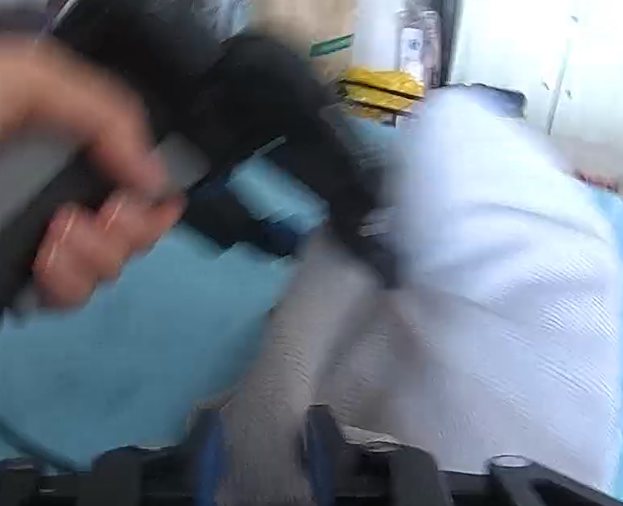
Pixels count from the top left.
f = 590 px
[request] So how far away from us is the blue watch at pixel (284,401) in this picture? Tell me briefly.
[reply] I don't see any blue watch in this image.
